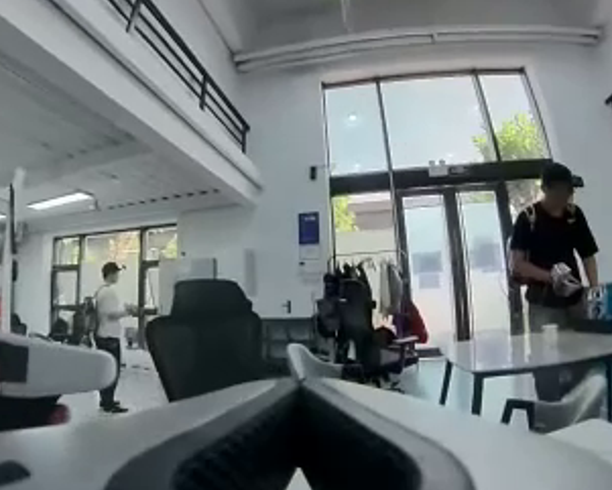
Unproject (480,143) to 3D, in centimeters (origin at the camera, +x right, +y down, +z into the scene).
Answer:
(257.2, -147.4, 403.0)

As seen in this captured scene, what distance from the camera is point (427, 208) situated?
4093 millimetres

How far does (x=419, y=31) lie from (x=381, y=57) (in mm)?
713

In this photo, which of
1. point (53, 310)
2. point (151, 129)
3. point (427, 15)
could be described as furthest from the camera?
point (53, 310)

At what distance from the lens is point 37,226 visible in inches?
201.77

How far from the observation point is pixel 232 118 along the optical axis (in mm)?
4144

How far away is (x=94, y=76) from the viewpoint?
57.95 inches

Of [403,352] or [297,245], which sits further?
[297,245]

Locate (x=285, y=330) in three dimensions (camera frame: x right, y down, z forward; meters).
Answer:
(-0.262, 1.119, 3.930)

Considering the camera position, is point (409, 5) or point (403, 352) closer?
point (403, 352)

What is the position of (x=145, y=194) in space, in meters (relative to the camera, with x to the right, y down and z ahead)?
(-2.424, -0.758, 4.263)

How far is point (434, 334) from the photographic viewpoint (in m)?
3.826

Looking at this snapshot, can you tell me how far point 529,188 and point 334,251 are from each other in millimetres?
2962

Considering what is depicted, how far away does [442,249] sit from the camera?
3.974 meters

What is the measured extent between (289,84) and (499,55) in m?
3.388

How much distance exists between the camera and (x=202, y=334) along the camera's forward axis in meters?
1.148

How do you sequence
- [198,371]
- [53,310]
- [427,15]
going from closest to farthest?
[198,371] → [427,15] → [53,310]

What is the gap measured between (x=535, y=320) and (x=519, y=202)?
280.7 centimetres

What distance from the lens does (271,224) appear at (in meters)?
4.250

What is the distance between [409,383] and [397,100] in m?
3.964

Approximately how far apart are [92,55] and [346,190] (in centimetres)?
344.2

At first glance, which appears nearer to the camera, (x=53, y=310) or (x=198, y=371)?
(x=198, y=371)

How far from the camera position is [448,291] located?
3876 mm
